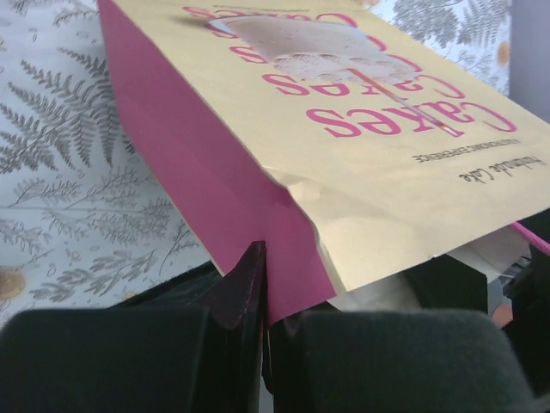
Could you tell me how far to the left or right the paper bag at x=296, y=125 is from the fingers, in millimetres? right 12 millimetres
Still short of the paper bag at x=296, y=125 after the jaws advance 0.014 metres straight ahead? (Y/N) Y
